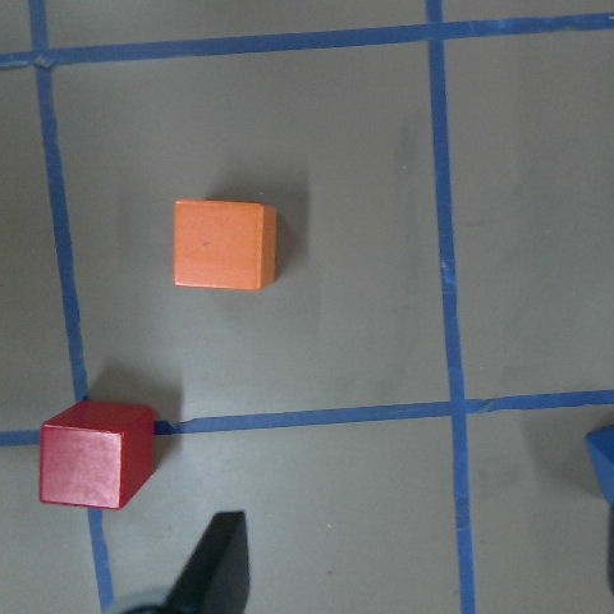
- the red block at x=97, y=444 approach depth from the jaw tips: 18 cm
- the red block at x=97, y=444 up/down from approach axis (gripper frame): 4 cm down
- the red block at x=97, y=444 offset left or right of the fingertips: 18 cm left
